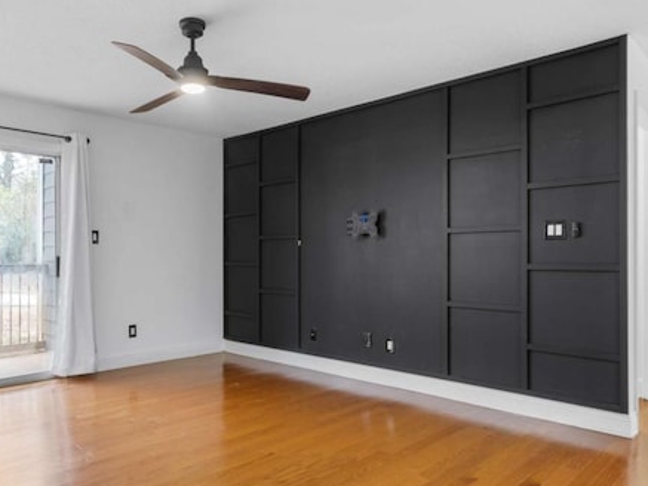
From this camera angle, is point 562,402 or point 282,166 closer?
point 562,402

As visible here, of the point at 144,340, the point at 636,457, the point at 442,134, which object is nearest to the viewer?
the point at 636,457

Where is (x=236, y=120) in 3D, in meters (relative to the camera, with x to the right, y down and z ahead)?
(-0.96, -1.32, 5.58)

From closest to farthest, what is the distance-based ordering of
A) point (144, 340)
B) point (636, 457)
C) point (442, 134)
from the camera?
point (636, 457), point (442, 134), point (144, 340)

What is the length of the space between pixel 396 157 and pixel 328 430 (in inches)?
99.7

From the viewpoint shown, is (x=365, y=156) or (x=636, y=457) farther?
(x=365, y=156)

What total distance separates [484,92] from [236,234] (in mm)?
3257

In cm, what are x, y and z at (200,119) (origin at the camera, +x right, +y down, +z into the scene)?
(-133, -132, 548)

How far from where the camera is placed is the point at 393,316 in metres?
4.83

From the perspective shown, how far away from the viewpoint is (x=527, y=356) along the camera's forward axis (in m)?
4.01

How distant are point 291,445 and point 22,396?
8.24 ft

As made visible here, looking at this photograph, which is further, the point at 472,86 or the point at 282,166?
the point at 282,166

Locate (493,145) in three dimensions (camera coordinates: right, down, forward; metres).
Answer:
(1.30, -0.75, 4.26)

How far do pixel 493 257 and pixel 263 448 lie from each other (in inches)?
91.5

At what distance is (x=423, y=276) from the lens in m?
4.65

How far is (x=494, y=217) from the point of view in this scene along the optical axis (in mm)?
4238

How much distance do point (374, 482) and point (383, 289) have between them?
2351 millimetres

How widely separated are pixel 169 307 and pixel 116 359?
2.81 feet

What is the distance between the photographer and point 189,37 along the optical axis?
3276 millimetres

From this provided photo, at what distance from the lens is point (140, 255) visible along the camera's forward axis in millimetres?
5525

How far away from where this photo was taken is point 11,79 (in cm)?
402

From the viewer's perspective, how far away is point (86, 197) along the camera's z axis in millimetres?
4924

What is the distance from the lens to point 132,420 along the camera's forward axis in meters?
3.58
